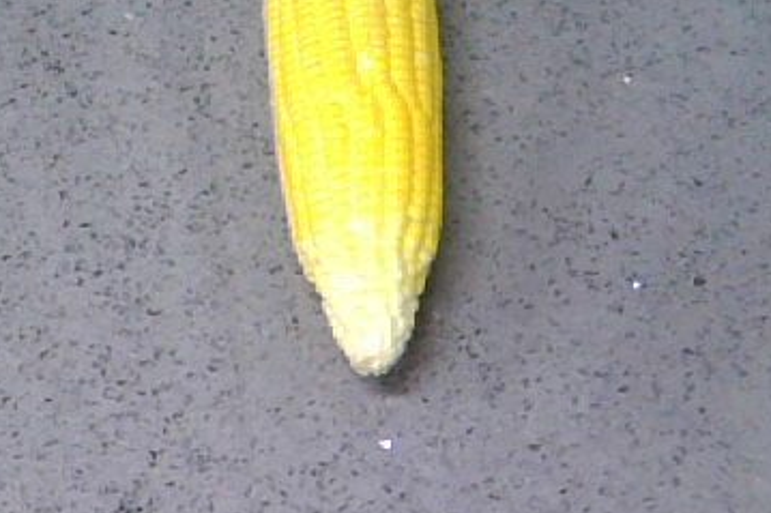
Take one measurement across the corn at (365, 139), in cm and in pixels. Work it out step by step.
Actual size ≈ 4.4 cm
Edges: (278, 147), (440, 134)
Apparent size = √((440 - 278)² + (147 - 134)²) = 163 px
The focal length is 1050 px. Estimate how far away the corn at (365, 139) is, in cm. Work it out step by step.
Depth = focal length × actual size / apparent size = 1050 × 4.4 / 163 = 28.3 cm
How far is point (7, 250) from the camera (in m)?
0.309
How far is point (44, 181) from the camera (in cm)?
32.2
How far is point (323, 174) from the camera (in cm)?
27.2
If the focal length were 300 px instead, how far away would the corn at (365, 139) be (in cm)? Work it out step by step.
Depth = focal length × actual size / apparent size = 300 × 4.4 / 163 = 8.1 cm
